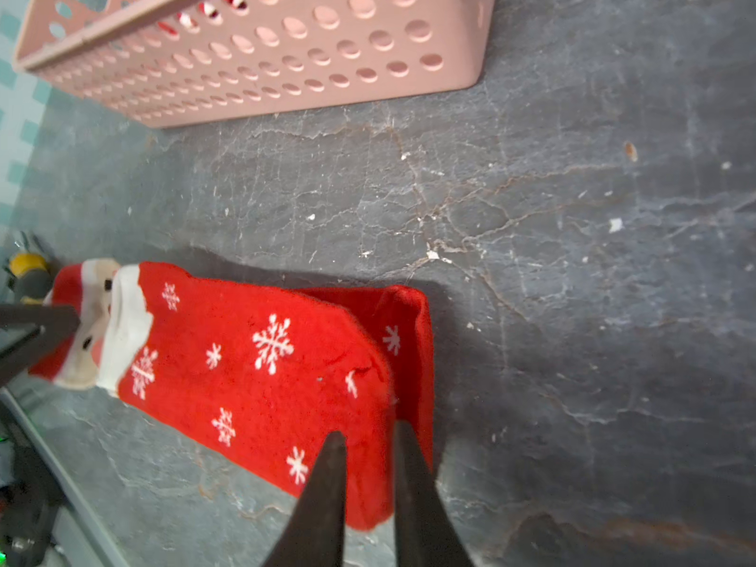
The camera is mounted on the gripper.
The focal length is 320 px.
Input: Align with the snowflake sock near x=259, y=369: left or right?
Output: left
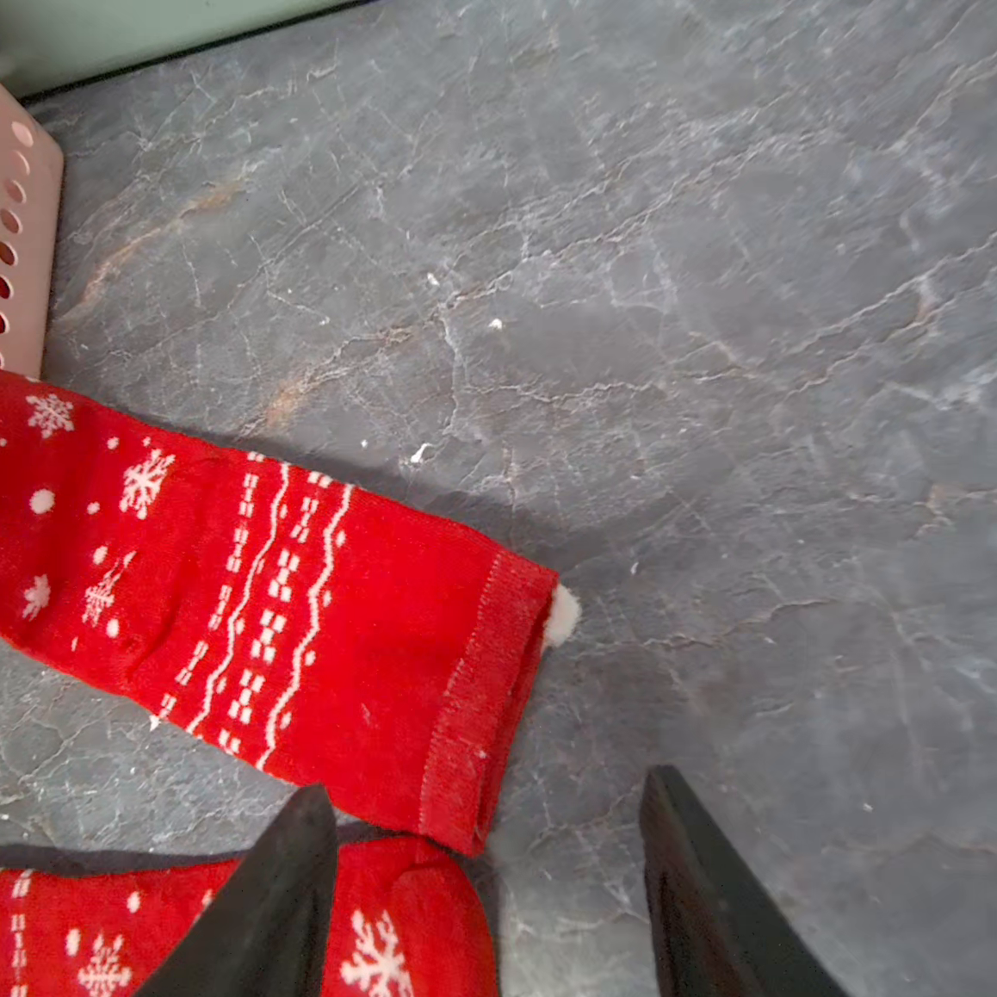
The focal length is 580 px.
Input: Align with the snowflake sock near x=310, y=622: left or right?
Output: left
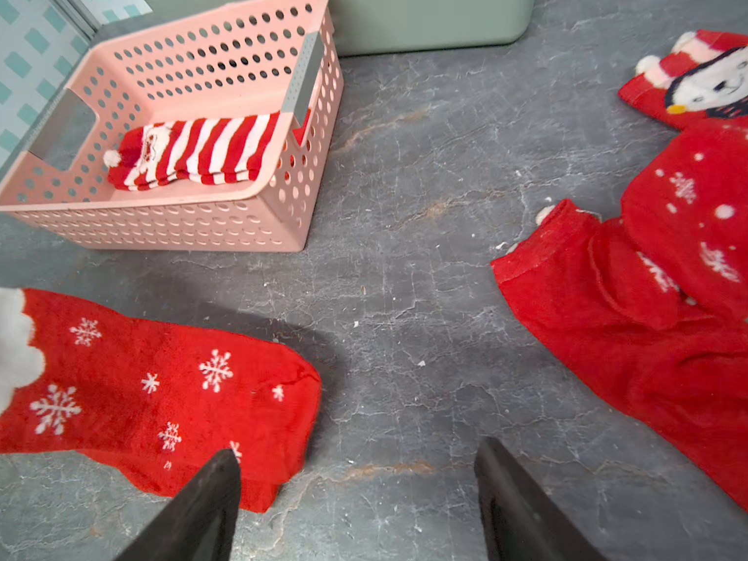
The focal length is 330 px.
Input: Align with the snowflake sock near x=145, y=394: left or right?
Output: left
